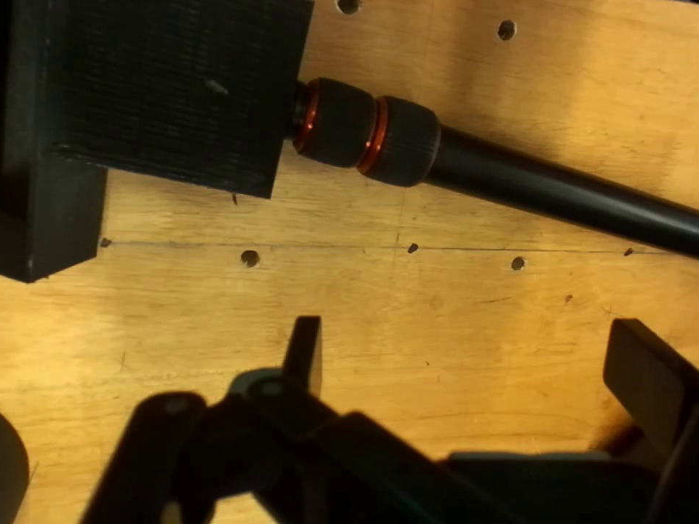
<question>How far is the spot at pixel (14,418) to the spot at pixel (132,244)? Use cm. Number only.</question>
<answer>12.0</answer>
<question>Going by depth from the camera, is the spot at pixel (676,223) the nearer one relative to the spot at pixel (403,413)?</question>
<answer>yes</answer>
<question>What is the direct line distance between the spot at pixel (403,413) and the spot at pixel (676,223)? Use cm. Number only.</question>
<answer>19.7</answer>
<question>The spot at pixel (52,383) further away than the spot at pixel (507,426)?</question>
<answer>no</answer>
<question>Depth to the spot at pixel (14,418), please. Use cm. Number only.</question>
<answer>29.1</answer>
